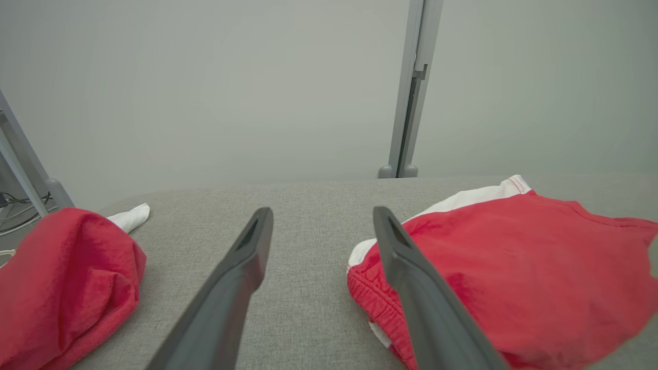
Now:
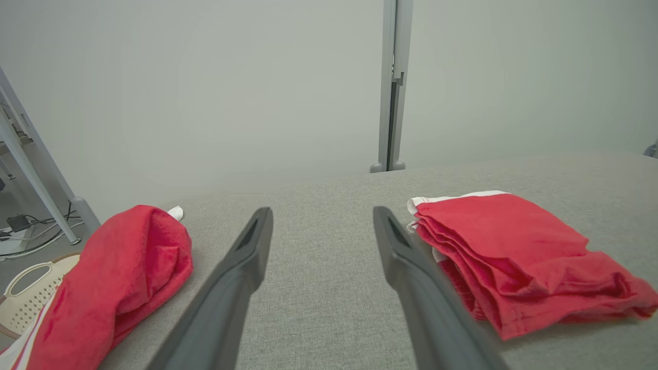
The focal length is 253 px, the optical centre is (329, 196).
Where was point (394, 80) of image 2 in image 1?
[415, 74]
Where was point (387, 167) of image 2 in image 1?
[398, 171]
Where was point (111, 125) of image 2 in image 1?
[91, 100]
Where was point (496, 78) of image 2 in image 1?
[529, 81]
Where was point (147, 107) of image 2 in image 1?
[131, 83]
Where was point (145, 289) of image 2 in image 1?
[55, 338]
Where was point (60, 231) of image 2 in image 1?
[37, 213]
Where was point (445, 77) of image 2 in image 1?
[473, 75]
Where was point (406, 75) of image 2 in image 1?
[429, 69]
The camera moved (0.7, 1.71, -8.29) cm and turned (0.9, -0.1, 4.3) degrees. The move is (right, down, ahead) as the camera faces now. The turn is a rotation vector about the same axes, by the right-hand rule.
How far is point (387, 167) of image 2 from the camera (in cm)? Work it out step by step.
Same point in image 1: (398, 171)
Lens distortion: small
Without the rotation = (398, 171) rotated by (-0.9, 0.1, -4.3) degrees = (396, 170)
Parallax in x = 396 - 387 = 9 px, too small to triangulate
Depth ≈ 84.7 cm
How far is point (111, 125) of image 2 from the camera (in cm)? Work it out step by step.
Same point in image 1: (91, 100)
Lens distortion: too large to triangulate
Depth ≈ 67.1 cm
